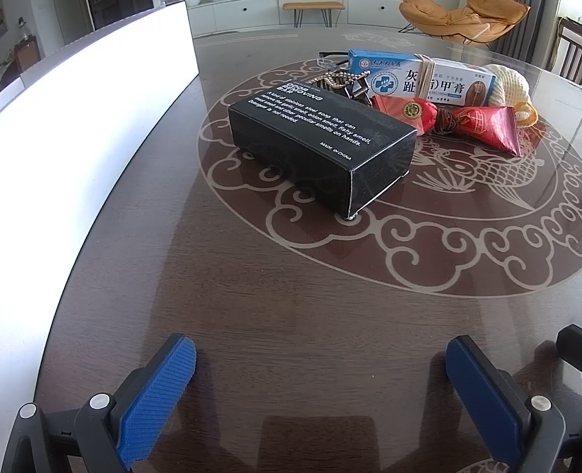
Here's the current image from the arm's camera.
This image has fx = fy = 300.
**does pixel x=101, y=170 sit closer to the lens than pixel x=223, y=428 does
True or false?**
False.

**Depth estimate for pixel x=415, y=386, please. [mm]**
98 millimeters.

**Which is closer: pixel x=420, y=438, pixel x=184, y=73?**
Pixel x=420, y=438.

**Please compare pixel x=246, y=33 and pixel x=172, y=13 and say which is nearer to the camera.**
Pixel x=172, y=13.

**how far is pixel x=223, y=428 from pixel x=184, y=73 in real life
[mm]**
329 millimeters.

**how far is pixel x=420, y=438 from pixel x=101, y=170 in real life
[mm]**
233 millimeters.

